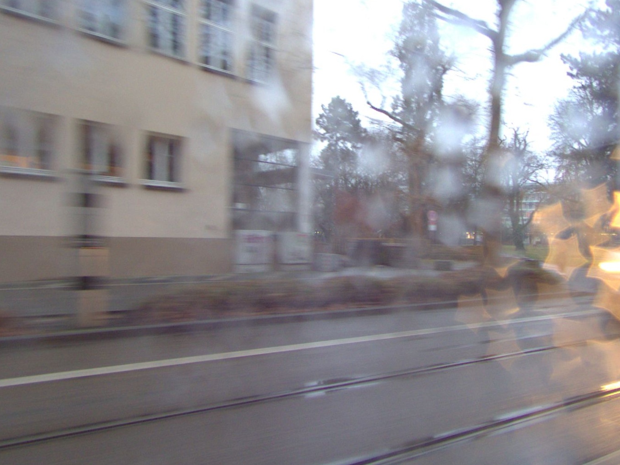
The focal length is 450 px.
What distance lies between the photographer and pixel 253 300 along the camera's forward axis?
823cm

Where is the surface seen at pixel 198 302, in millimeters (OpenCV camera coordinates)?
(-1885, 1145, 7779)

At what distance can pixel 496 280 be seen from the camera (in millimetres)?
11109

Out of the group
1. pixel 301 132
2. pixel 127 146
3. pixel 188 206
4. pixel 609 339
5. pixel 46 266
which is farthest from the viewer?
pixel 301 132

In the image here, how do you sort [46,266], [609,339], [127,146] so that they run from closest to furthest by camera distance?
[609,339] < [46,266] < [127,146]

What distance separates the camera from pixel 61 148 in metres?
12.1

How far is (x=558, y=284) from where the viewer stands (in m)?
12.1

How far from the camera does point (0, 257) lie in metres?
11.3

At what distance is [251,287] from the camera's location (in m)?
8.28

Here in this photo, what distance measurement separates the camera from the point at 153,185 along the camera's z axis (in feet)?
44.6

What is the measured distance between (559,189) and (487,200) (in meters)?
25.7

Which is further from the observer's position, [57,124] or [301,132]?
[301,132]

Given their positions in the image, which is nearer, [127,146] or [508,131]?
[508,131]

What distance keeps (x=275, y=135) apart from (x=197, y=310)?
33.8 feet

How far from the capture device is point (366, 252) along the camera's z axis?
64.7 feet

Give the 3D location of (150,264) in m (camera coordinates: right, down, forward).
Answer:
(-4.67, 0.89, 13.62)

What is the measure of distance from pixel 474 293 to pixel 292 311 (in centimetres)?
479

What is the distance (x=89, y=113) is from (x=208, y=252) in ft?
16.7

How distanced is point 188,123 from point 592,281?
38.1 ft

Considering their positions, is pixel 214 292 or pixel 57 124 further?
pixel 57 124

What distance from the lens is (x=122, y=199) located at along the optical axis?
13049 mm

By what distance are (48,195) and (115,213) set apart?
165 centimetres

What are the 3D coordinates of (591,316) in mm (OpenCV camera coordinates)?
(5136, 1474, 8006)
